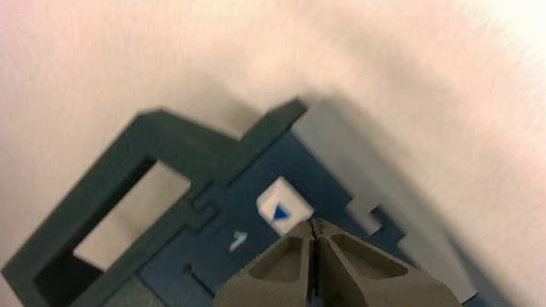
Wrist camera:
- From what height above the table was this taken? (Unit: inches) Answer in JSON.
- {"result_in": 9.3}
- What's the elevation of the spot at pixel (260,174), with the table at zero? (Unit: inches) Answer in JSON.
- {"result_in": 3.4}
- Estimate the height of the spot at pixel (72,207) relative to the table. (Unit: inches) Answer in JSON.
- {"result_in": 3.4}
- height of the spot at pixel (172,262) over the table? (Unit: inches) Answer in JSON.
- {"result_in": 3.4}
